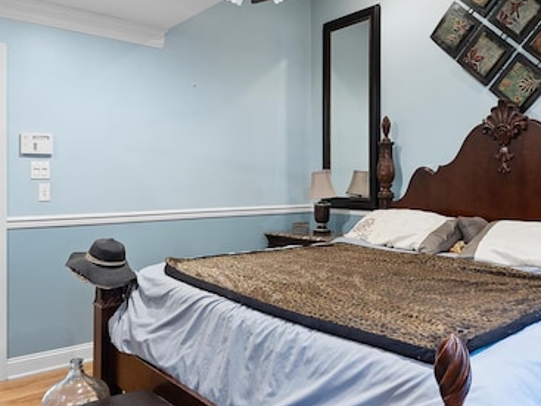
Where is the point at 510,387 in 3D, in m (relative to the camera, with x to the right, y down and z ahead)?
(0.55, 0.42, 1.12)

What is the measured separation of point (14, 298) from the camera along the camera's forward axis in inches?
127

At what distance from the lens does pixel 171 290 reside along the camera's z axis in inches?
83.3

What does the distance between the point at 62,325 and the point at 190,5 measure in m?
2.24

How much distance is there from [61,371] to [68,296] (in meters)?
0.48

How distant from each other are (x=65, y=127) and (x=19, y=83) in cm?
37

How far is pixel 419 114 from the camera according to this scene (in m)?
3.65

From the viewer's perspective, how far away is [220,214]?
4085 mm

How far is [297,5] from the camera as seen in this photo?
4492 mm

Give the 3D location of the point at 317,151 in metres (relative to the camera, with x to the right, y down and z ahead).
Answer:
(0.44, -0.48, 4.58)

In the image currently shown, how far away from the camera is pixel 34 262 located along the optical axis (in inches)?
129

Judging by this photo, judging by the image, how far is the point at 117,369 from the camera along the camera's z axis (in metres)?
2.44

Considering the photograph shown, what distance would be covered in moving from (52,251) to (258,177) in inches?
68.2

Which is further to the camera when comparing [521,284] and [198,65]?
[198,65]

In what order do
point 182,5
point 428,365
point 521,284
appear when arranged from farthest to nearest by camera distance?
point 182,5, point 521,284, point 428,365

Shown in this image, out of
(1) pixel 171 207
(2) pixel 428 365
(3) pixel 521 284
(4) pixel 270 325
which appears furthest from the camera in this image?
(1) pixel 171 207

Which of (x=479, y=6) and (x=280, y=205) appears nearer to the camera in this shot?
(x=479, y=6)

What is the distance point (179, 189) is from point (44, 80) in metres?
1.18

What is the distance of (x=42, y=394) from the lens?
2.97 meters

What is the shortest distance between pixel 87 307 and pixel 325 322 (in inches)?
97.5

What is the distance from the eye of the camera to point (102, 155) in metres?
3.50

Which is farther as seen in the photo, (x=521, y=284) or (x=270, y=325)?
(x=521, y=284)

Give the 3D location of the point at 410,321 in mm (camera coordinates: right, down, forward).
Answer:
(413, 346, 1458)
